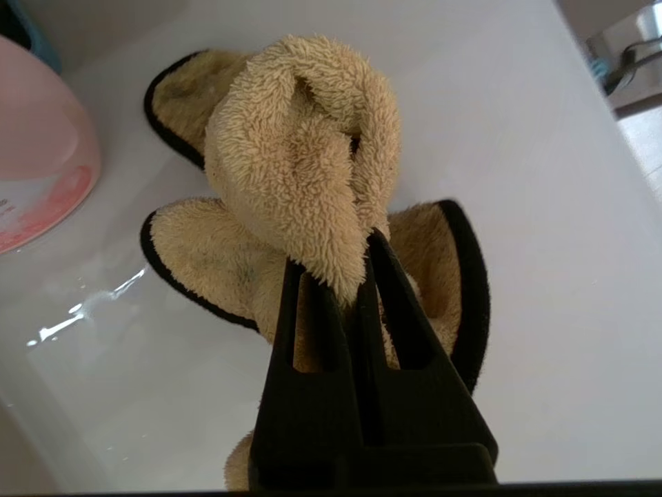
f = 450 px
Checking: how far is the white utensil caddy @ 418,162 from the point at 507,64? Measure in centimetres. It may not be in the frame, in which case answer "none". none
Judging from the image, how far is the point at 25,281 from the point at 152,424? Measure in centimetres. 10.1 cm.
